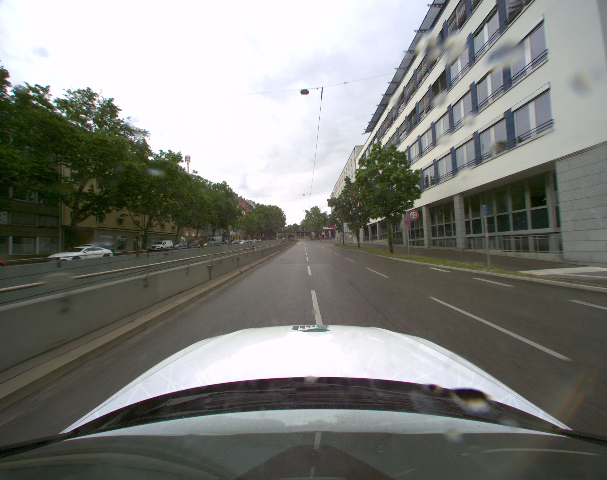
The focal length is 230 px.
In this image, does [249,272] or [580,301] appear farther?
[249,272]

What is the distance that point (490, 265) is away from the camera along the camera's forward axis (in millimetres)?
10000

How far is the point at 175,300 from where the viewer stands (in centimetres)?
539

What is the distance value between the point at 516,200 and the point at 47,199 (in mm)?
47097

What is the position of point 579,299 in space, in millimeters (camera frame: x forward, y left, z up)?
(5456, -6529, -1437)

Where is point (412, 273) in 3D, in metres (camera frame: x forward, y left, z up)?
(9.58, -4.42, -1.45)

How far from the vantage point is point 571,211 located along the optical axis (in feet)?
34.7

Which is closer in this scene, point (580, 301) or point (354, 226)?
point (580, 301)

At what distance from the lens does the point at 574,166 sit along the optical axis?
1041cm

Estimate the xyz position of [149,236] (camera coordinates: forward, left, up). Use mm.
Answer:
(48857, 34131, 402)

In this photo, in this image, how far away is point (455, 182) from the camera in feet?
60.6

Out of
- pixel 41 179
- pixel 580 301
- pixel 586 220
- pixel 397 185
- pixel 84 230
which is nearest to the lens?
pixel 580 301

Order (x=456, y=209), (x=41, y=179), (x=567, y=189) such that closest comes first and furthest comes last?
(x=567, y=189) < (x=456, y=209) < (x=41, y=179)

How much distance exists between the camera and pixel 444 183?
1989 cm

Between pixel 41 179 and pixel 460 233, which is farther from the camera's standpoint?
pixel 41 179

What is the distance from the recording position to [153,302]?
16.7 feet

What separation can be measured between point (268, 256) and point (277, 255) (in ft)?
10.0

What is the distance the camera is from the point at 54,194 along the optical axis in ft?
86.4

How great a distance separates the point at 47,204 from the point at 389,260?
4405 cm

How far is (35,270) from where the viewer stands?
10.3 meters

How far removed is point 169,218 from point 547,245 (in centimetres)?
5377

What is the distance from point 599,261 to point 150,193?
46.0 m

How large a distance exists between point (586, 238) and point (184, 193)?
48.2 metres
